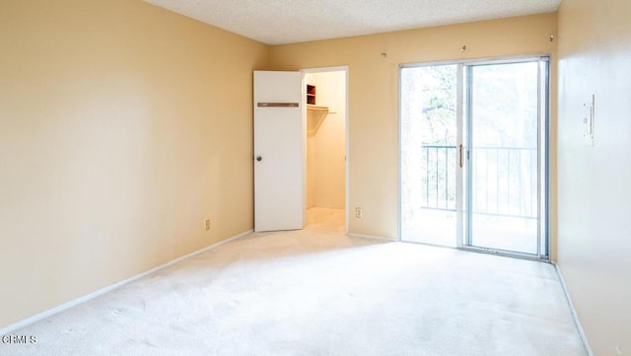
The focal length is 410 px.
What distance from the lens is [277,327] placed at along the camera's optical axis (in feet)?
8.85

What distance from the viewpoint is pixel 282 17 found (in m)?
4.17

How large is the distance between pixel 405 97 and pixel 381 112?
338 millimetres

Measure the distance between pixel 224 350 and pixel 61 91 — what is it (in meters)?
2.17

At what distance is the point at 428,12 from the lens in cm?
399

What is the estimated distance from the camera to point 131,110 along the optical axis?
3.53 meters

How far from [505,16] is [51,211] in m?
4.41

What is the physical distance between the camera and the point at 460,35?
14.4 feet

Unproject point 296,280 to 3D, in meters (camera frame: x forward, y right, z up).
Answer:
(3.58, -0.17, -0.90)

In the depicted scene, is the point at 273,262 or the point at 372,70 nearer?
the point at 273,262

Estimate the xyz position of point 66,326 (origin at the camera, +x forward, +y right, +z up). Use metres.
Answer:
(2.73, -1.68, -1.00)

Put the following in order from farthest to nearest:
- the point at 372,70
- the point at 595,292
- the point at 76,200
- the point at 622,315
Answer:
the point at 372,70 → the point at 76,200 → the point at 595,292 → the point at 622,315

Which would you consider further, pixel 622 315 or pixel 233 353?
pixel 233 353

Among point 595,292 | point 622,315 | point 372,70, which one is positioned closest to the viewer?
point 622,315

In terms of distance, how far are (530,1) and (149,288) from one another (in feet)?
13.7

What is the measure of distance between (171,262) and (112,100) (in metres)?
1.64

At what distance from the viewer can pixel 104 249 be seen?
3.33m

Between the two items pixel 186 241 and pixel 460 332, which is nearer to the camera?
pixel 460 332

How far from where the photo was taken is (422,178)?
494 cm

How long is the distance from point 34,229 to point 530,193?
14.4 feet

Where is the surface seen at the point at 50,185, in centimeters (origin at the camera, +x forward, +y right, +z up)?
(290, -189, -6)

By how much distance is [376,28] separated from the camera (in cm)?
459

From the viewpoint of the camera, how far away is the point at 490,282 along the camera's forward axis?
3500 millimetres
